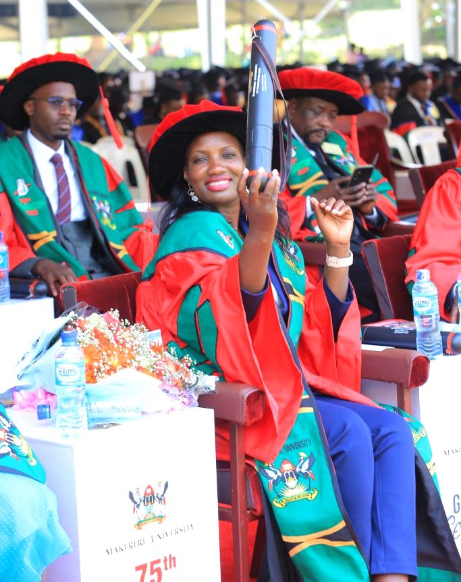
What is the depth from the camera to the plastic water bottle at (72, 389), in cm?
417.6
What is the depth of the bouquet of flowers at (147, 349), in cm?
448.8
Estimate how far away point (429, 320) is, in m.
5.54
